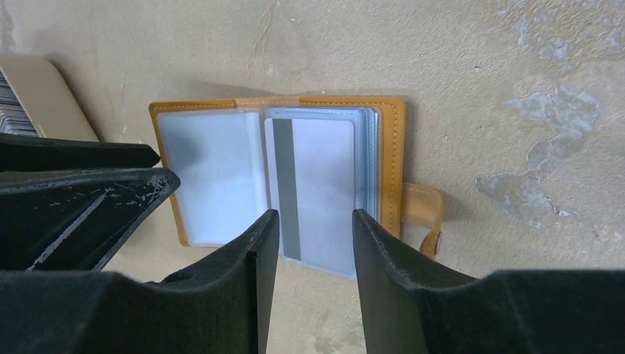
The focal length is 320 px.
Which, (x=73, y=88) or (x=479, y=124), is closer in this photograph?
(x=479, y=124)

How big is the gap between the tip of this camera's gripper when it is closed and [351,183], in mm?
27

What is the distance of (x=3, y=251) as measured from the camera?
0.439 ft

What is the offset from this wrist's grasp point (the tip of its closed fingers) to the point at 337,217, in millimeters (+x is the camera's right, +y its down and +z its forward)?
(12, 4, 24)

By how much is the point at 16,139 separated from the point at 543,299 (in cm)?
22.5

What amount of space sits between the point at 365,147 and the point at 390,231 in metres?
0.05

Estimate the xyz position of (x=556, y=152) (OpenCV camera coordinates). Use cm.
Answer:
(9.7, -1.2, 12.9)

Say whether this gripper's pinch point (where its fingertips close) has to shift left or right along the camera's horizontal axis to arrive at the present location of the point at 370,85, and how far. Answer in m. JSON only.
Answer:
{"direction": "right", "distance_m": 0.027}

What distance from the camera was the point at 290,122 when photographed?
6.62 inches

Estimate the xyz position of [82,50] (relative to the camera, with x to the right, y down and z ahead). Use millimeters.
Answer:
(-198, -110, 264)

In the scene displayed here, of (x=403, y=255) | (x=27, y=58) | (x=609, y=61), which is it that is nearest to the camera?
(x=403, y=255)

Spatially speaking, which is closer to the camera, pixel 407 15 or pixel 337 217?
pixel 407 15

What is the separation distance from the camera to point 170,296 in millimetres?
44

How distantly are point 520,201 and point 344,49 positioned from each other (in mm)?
108

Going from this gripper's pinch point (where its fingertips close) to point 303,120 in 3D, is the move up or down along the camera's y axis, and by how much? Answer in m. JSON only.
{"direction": "up", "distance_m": 0.047}

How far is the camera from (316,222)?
180 mm

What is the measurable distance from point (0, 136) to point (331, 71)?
17.1 cm

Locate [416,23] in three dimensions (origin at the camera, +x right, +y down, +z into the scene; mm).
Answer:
(43, -70, 139)

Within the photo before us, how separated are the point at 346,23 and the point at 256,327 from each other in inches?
5.43

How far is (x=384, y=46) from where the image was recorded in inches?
5.86

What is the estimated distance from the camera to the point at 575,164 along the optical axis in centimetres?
12.7

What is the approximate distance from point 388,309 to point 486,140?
10.0 centimetres

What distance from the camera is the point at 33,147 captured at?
0.544 feet

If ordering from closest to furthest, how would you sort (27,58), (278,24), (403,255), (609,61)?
(403,255) → (609,61) → (278,24) → (27,58)

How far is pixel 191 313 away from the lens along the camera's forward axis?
5.0cm

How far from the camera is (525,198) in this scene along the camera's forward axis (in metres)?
0.14

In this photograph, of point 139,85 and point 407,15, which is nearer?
point 407,15
